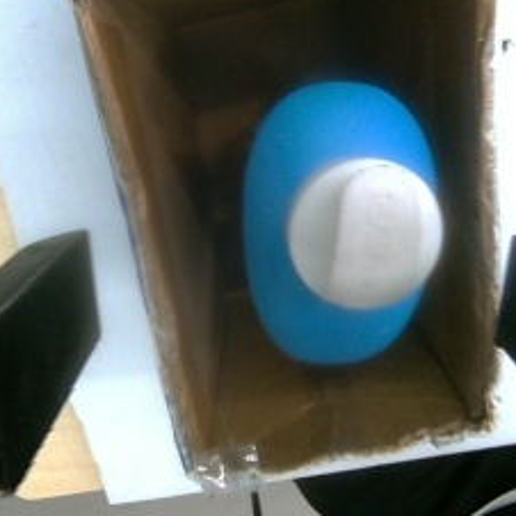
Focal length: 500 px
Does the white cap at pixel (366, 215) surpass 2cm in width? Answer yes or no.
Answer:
yes
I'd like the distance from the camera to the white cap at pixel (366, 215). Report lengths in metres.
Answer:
~0.098m
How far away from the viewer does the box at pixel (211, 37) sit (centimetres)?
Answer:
~26.7cm
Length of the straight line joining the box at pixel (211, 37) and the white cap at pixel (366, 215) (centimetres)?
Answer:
~20.3cm
